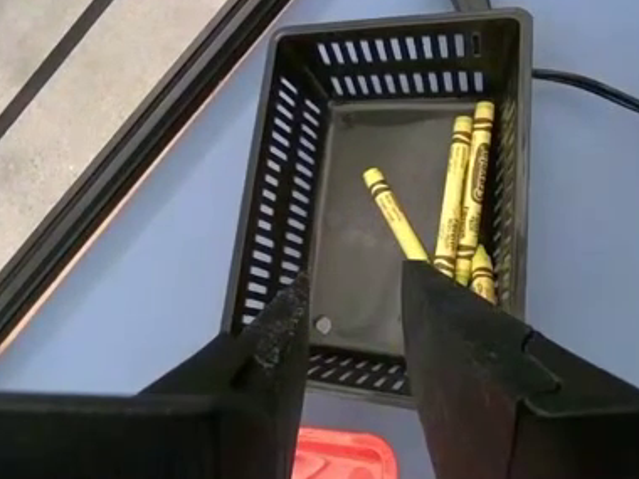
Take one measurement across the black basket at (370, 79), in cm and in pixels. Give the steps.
True size ≈ 15.2 cm
Opposite edges: (371, 395), (383, 20)
Size in the image = sqrt((383 - 371)^2 + (395 - 20)^2) = 375 px
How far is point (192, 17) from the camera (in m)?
1.449
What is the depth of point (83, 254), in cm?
32.1
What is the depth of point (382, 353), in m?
0.241
